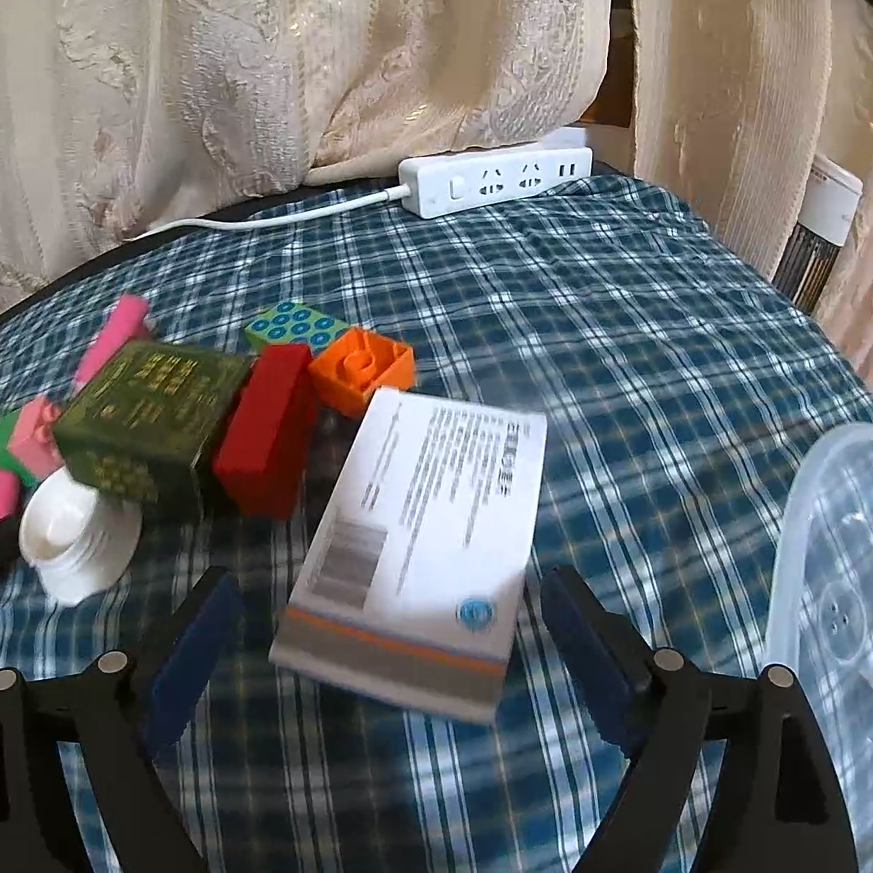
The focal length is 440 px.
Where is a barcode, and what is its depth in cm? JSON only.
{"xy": [353, 554], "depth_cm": 12.4}
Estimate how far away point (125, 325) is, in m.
0.17
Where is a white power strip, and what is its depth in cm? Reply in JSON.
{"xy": [443, 184], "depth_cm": 28.0}
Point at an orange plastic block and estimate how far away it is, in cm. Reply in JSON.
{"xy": [361, 363], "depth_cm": 17.5}
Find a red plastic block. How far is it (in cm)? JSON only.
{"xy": [262, 455], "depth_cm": 13.7}
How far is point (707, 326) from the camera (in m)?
0.20
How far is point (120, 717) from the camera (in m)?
0.05
